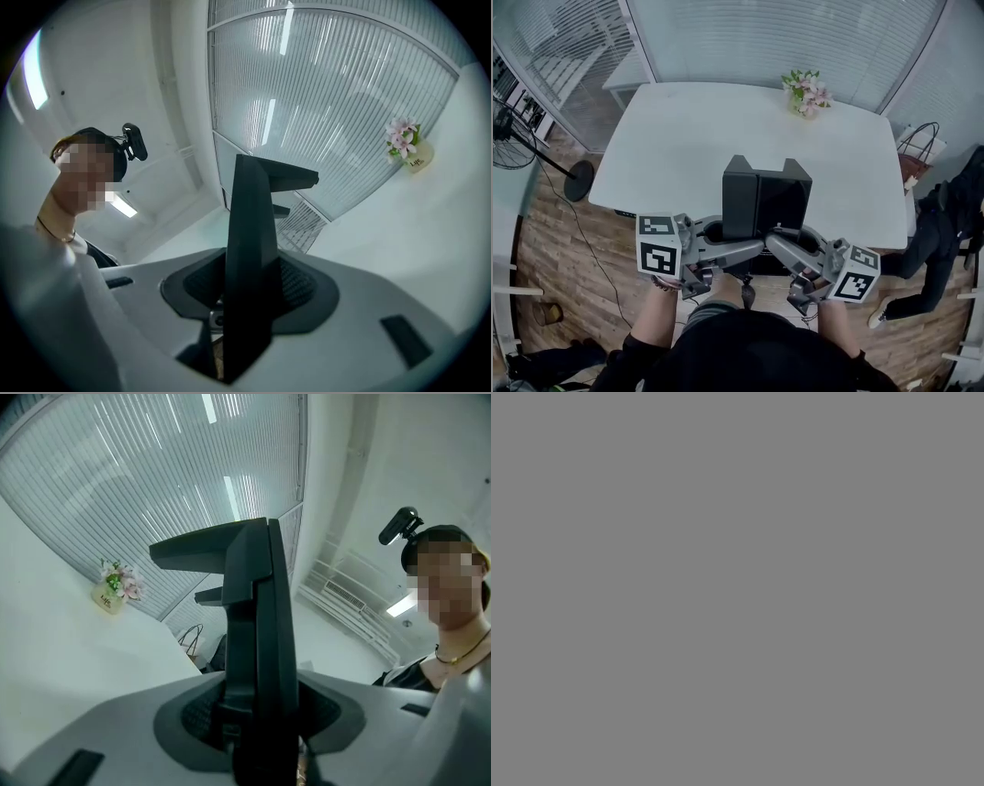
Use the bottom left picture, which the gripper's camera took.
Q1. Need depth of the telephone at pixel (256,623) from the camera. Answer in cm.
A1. Roughly 8.8cm from the viewpoint.

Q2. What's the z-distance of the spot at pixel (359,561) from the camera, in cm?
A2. Close to 200.1cm.

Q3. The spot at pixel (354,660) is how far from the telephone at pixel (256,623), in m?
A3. Roughly 3.427m.

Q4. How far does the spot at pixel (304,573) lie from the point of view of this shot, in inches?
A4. Approximately 104.7in.

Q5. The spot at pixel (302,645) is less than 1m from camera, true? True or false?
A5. False

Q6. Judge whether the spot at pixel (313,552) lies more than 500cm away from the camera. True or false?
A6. False

